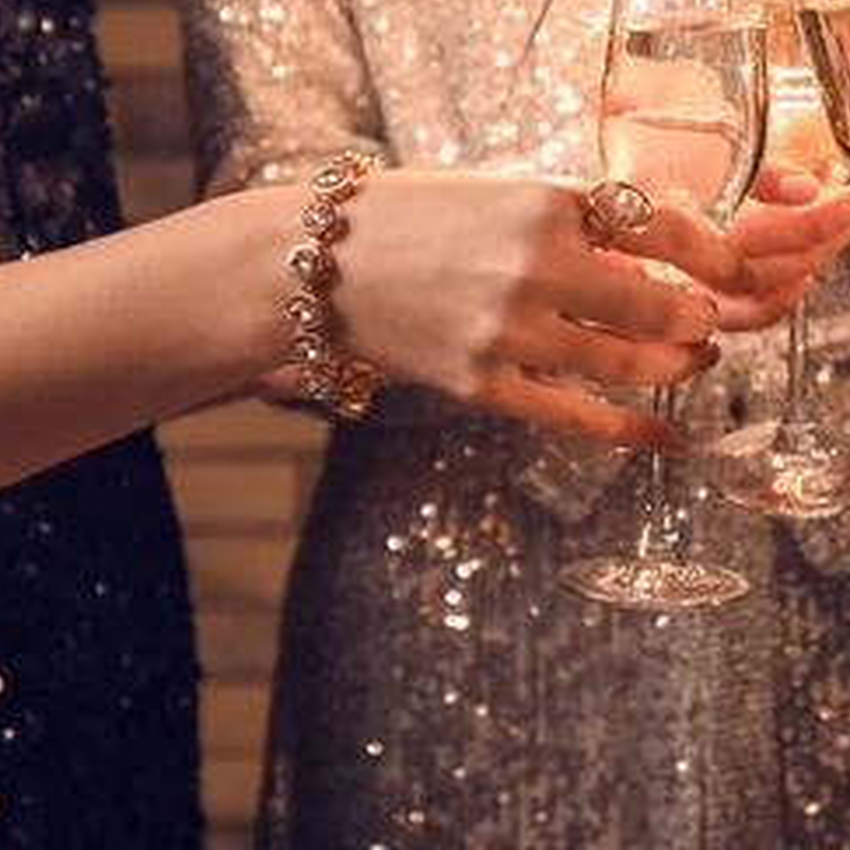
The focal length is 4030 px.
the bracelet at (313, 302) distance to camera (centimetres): 125
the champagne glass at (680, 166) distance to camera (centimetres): 124
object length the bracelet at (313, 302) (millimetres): 77
